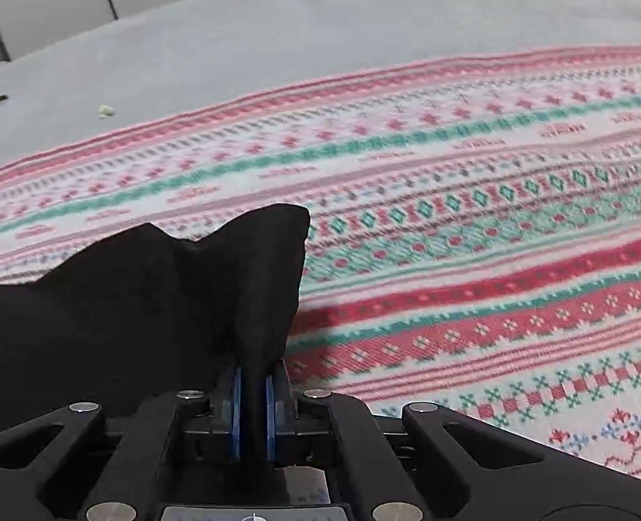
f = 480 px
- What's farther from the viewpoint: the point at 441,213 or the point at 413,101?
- Between the point at 441,213 and the point at 413,101, the object deeper in the scene is the point at 413,101.
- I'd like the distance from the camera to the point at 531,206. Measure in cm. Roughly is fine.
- In camera coordinates, the point at 531,206 has a depth of 24 cm.
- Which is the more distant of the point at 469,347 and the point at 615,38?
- Of the point at 469,347 and the point at 615,38, the more distant from the viewpoint is the point at 615,38.
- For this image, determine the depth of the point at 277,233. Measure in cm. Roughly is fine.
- As far as I can tell, the point at 277,233 is 17 cm from the camera.
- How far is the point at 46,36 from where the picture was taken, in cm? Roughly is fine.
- The z-distance from the camera to the point at 46,36 is 167 cm.
